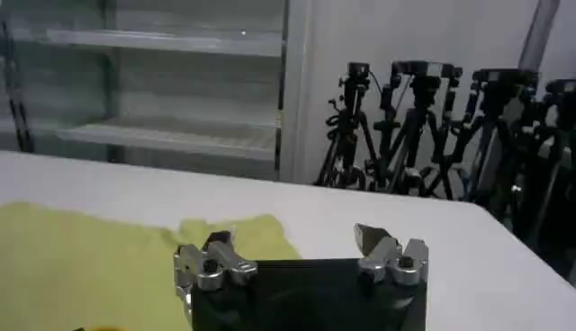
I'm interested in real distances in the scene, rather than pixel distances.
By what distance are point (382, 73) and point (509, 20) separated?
601mm

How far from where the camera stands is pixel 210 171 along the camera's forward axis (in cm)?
150.8

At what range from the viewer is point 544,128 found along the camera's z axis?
3.625 feet

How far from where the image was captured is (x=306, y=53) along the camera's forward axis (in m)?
1.450

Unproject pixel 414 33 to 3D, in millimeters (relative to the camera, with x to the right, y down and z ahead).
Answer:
(588, -658, 1416)

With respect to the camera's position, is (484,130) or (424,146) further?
(424,146)

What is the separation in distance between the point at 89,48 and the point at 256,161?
889 mm

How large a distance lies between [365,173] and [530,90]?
609mm

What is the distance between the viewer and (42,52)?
1099 mm

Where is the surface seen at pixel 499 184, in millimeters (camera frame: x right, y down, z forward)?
(744, 49, 1060)

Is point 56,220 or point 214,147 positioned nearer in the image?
point 56,220

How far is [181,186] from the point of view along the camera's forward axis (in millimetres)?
593

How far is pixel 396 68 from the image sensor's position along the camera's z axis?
1.072 metres

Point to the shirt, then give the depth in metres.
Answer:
[82,262], 0.358 metres

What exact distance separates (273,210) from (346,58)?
46.08 inches

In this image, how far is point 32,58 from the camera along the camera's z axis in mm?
1065

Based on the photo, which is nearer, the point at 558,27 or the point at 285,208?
the point at 285,208

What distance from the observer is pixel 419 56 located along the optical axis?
4.745 feet
